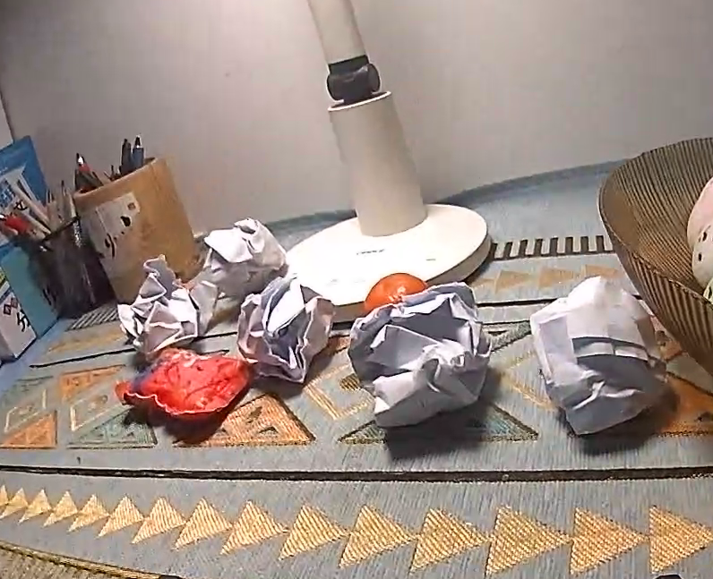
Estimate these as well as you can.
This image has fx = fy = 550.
Seen from the camera, the lamp at (373,177) lies at a depth of 384 millimeters.
From the viewpoint of this photo, point (568,328) is 190 millimeters away.
The distance from the camera to the woven cloth mat at (409,508) is 191 millimeters.
Of point (447,269) and point (404,390), the camera is closer to point (404,390).
A straight line from the lamp at (373,177) to the woven cloth mat at (409,508) would be 251 millimeters long.
For point (562,532) versus point (528,464), the deeper object is point (528,464).
